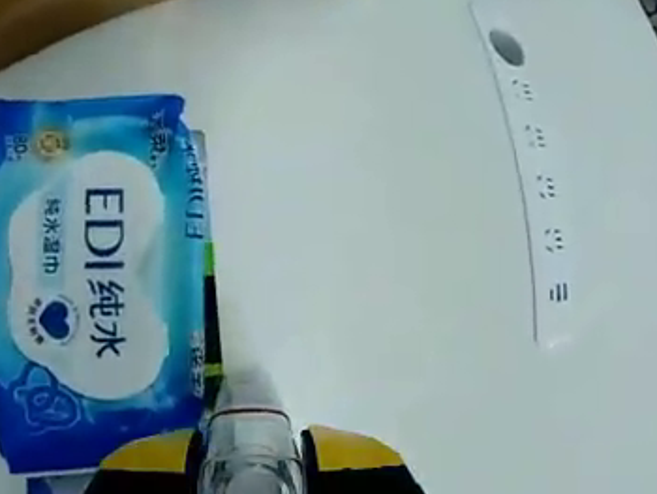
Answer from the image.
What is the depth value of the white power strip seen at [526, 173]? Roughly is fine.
It's roughly 0.28 meters from the lens.

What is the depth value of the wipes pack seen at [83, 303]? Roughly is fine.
It's roughly 0.14 meters from the lens.

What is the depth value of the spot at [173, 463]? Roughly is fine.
It's roughly 0.08 meters from the lens.

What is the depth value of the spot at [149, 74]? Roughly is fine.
It's roughly 0.20 meters from the lens.

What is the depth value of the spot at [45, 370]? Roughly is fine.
It's roughly 0.13 meters from the lens.

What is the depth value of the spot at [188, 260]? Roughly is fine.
It's roughly 0.16 meters from the lens.

